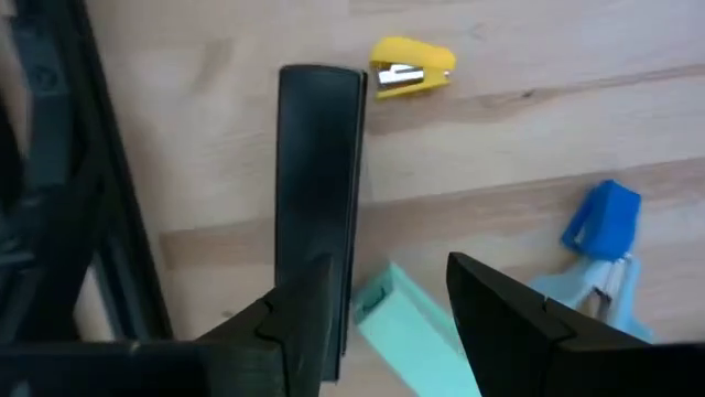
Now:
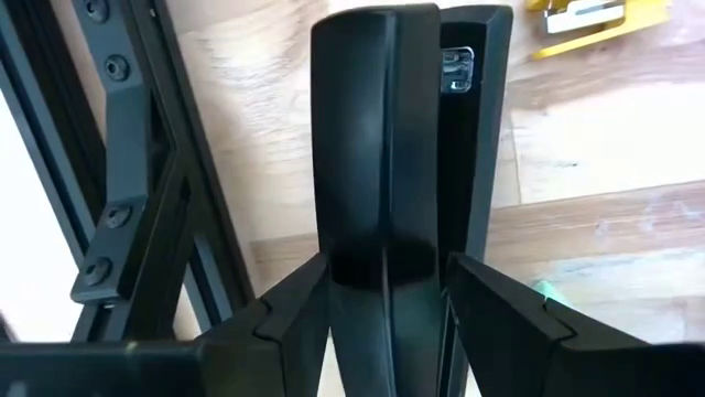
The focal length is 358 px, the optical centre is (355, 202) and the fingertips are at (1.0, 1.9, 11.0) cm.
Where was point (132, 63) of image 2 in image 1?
[59, 76]
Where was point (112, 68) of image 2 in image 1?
[40, 78]
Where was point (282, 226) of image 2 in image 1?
[190, 219]
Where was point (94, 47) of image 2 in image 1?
[27, 61]
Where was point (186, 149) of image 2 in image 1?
[103, 150]
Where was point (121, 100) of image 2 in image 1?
[47, 105]
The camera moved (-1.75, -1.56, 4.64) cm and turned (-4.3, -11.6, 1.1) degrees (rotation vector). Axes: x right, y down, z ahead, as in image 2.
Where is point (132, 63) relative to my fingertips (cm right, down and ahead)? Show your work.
In image 1: (59, 76)
Lens distortion: small, but there's too little parallax to triangulate reliably
Depth ≈ 13.1 cm
Right of the camera = (x - centre x) * depth / focal length = (132 - 355) * 13.1 / 358 = -8.2 cm
Down from the camera = (y - centre y) * depth / focal length = (63 - 202) * 13.1 / 358 = -5.1 cm
Offset = (right, down, depth) - fingertips = (-8.2, -5.1, 13.1) - (1.0, 1.9, 11.0) = (-9.2, -7.0, 2.1) cm
Would the fingertips close on that exact spot? no
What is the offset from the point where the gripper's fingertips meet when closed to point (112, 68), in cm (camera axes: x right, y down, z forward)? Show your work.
In image 1: (40, 78)
Lens distortion: small, but there's too little parallax to triangulate reliably
Depth ≈ 13.3 cm
Right of the camera = (x - centre x) * depth / focal length = (112 - 355) * 13.3 / 358 = -9.0 cm
Down from the camera = (y - centre y) * depth / focal length = (68 - 202) * 13.3 / 358 = -5.0 cm
Offset = (right, down, depth) - fingertips = (-9.0, -5.0, 13.3) - (1.0, 1.9, 11.0) = (-10.0, -6.9, 2.3) cm
Would the fingertips close on that exact spot? no
